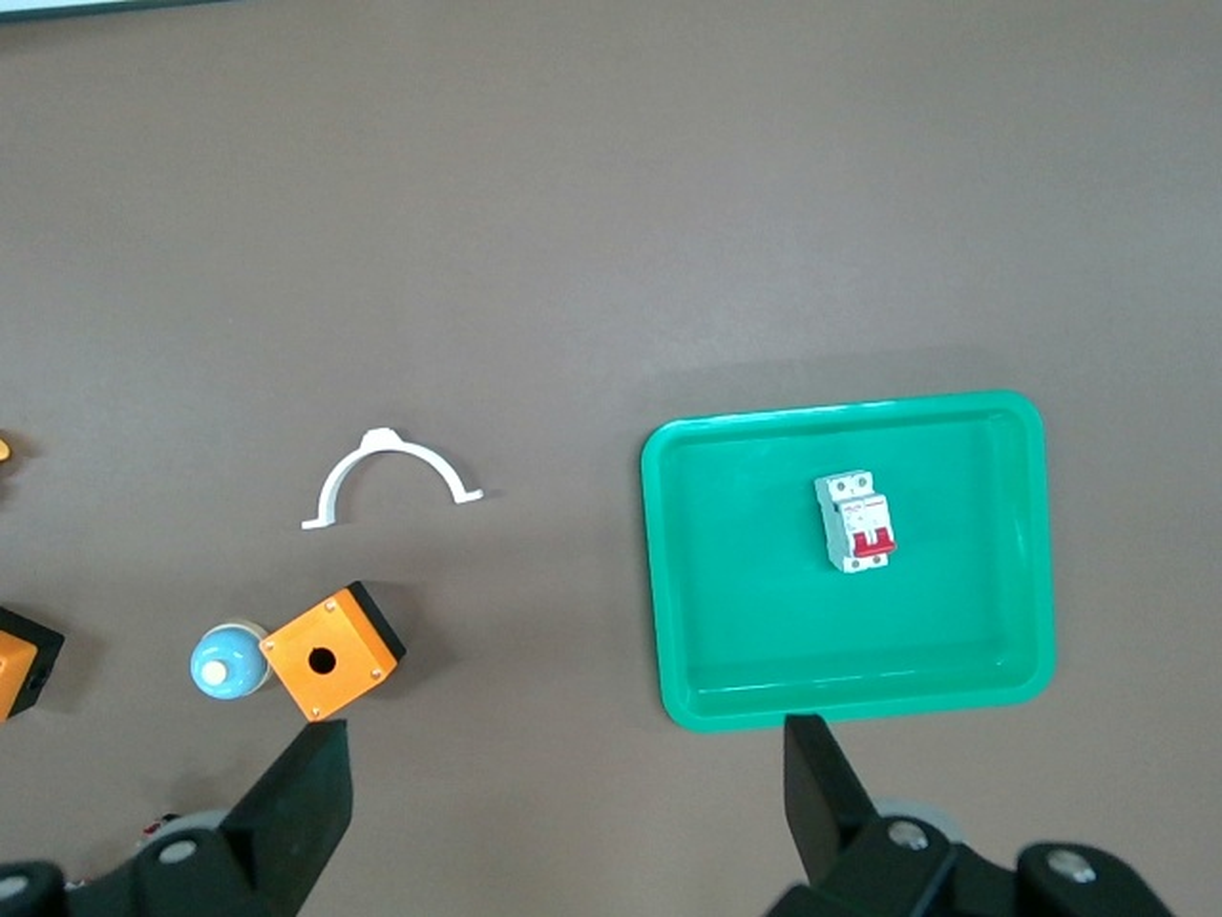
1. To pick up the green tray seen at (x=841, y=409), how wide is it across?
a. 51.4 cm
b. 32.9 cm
b
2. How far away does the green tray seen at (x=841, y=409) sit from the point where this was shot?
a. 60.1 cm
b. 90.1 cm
a
